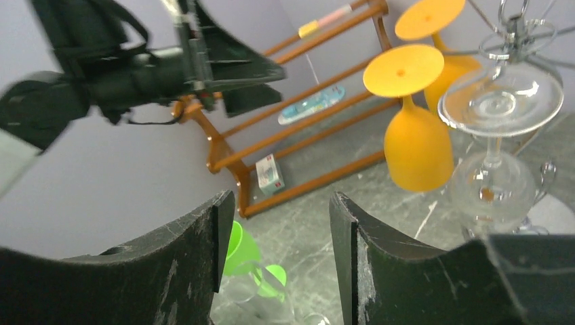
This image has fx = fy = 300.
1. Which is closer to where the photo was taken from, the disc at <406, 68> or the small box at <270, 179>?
I'd say the disc.
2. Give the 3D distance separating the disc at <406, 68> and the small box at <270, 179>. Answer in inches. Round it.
approx 20 inches
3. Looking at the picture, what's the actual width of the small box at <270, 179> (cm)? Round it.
I'd say 6 centimeters.
